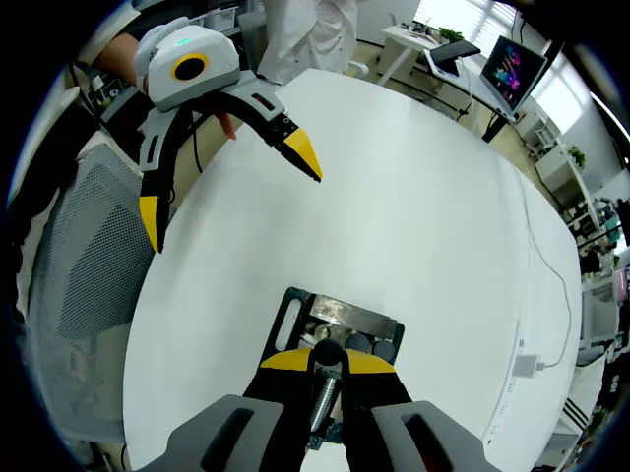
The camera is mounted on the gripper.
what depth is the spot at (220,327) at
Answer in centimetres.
19.1 centimetres

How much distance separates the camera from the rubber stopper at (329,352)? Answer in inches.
4.5 inches

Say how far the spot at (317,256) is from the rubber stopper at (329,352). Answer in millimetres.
126 millimetres

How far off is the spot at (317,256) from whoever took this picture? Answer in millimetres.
229 millimetres

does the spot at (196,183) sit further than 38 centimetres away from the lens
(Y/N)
N

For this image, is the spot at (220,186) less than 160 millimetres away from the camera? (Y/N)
N

